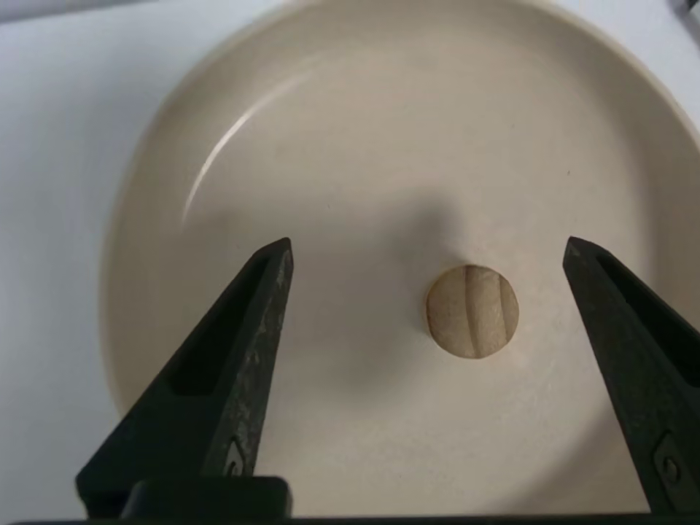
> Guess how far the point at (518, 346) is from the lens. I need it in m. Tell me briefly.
0.176 metres.
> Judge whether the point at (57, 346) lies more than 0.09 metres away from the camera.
yes
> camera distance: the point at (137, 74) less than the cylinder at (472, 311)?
no
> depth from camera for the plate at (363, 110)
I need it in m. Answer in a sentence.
It's about 0.184 metres away.
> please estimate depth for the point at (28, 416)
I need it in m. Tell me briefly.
Looks like 0.209 metres.
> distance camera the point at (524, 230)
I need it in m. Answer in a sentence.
It's about 0.182 metres away.
